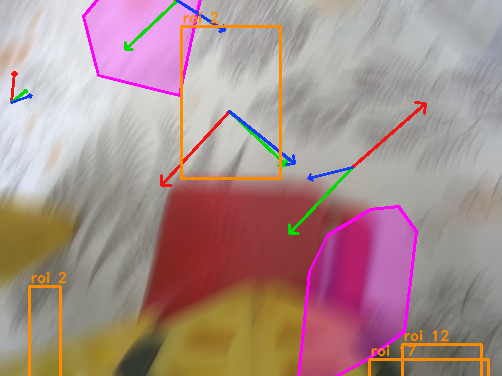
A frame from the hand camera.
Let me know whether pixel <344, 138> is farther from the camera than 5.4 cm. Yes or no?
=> Yes
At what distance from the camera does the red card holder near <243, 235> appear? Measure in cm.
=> 11.1
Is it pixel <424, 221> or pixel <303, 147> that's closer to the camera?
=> pixel <424, 221>
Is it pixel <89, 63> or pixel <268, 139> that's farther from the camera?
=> pixel <89, 63>
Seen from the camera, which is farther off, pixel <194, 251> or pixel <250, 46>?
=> pixel <250, 46>
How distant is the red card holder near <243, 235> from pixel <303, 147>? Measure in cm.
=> 4.1
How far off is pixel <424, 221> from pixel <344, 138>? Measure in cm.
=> 3.9
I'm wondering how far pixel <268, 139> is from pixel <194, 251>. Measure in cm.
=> 5.4
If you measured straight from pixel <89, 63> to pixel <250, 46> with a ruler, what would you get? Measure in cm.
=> 14.4
